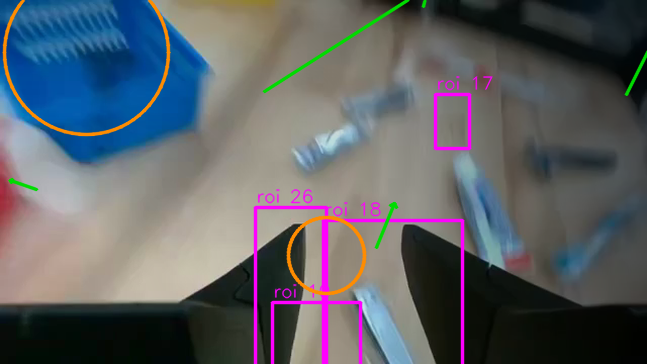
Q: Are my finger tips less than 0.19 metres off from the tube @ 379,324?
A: yes
